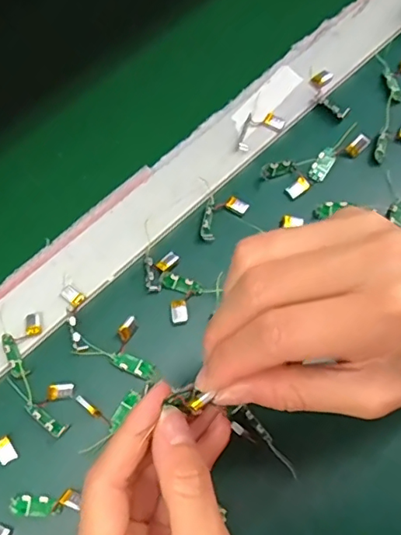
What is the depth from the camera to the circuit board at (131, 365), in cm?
34.5
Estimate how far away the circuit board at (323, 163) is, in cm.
39.7
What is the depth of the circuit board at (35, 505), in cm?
31.8
